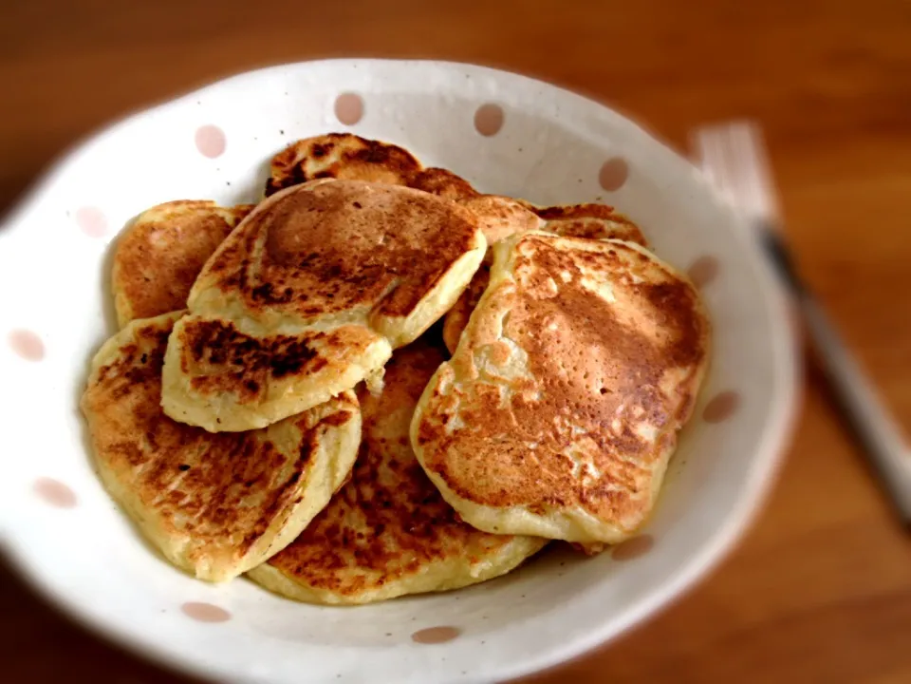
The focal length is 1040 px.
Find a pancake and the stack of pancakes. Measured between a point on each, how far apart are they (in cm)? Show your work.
Pancake: at (313, 299), depth: about 30.4 cm
Stack of pancakes: at (381, 395), depth: about 31.3 cm
Offset across the image: about 3.4 cm
Depth offset = 31.3 - 30.4 = 0.9 cm
Total distance = sqrt(offset across the image^2 + depth offset^2) = sqrt(3.4^2 + 0.9^2) = 3.5 cm
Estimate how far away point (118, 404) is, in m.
0.303
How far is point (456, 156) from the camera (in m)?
0.374
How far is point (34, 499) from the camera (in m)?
0.270
